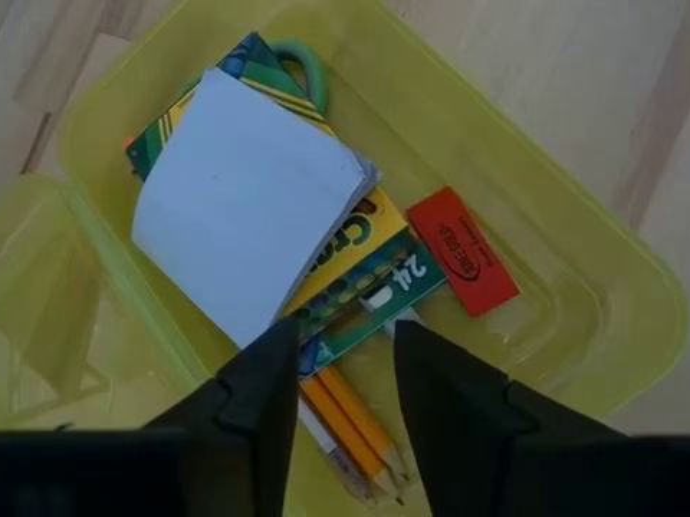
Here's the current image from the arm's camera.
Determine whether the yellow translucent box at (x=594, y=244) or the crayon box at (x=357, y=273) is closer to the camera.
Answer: the crayon box
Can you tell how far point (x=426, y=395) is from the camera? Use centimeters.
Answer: 8.5 centimeters
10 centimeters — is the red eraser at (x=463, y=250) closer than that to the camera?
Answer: nope
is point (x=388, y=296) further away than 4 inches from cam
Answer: yep
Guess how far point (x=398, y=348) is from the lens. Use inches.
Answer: 3.9 inches
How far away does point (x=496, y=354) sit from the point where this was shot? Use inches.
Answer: 7.3 inches
